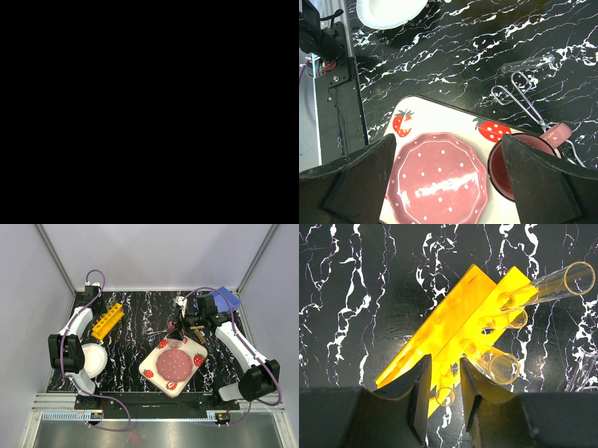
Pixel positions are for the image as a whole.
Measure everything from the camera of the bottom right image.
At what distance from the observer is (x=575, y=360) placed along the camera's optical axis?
11.87 inches

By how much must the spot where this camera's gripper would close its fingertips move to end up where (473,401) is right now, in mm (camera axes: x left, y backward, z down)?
(-12, 75, 7)

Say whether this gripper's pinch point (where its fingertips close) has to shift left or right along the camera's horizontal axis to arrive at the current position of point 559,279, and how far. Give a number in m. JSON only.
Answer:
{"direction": "right", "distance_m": 0.066}

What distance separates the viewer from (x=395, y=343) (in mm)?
282

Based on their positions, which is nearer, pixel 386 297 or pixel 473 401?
pixel 473 401

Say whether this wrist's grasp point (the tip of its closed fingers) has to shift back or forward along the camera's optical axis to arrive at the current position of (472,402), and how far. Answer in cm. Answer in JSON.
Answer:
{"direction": "back", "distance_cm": 7.2}

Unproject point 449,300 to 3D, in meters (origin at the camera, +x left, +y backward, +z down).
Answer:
(-0.001, -0.245, -0.050)

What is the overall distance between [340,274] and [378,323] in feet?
0.297

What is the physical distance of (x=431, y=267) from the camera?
27.6cm

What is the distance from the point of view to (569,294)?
0.343 ft

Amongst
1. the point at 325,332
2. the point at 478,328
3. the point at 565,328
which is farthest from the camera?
the point at 565,328

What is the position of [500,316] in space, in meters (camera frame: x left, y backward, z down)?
(-0.048, -0.169, -0.020)

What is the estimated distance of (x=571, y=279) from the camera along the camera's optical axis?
0.106 metres

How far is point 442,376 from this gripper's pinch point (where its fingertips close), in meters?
0.047

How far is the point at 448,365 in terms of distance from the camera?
195 mm

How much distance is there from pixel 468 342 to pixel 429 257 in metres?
0.163

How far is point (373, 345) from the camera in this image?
0.280 m

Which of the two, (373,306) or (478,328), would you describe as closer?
(478,328)

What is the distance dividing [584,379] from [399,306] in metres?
0.329

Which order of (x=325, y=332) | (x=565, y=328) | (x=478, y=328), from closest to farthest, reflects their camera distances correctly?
1. (x=478, y=328)
2. (x=325, y=332)
3. (x=565, y=328)

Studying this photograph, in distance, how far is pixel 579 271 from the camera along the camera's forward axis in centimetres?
10.3

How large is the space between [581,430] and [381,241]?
12.28 inches

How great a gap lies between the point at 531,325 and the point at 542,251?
0.384 ft

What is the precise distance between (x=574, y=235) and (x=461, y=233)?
0.587ft

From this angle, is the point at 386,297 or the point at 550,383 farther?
the point at 550,383

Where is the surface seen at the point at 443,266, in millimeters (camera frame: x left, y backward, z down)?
(9, -277, -108)

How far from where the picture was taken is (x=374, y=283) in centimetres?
27.3
